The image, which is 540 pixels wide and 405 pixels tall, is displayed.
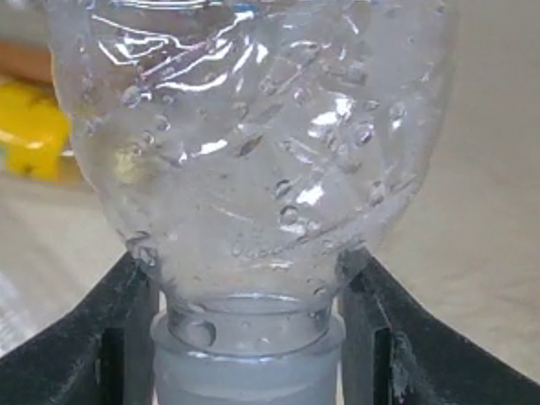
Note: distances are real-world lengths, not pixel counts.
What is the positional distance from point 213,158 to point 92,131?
0.018m

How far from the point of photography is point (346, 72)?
0.103m

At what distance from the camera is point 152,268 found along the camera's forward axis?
0.388 ft

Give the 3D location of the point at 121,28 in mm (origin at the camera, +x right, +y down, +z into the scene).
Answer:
(-20, -23, 103)

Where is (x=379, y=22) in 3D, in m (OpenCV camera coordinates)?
(0.014, -0.023, 0.103)

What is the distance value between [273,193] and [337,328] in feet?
0.097

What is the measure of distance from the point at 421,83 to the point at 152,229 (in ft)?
0.142

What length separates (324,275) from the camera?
11.7cm

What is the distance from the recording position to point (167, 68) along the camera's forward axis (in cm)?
10.3

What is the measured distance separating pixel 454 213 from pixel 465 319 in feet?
0.202

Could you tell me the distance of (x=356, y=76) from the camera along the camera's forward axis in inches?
4.10

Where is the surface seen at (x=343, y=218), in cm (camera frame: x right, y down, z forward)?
(1.0, 0.2, 11.2)

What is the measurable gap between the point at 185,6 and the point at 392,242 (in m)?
0.381

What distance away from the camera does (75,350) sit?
94 millimetres

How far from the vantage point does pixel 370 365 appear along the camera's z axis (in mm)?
103

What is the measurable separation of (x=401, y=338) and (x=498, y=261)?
37.1 centimetres

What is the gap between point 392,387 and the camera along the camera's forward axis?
0.290 feet

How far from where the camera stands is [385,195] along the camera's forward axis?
0.372 ft
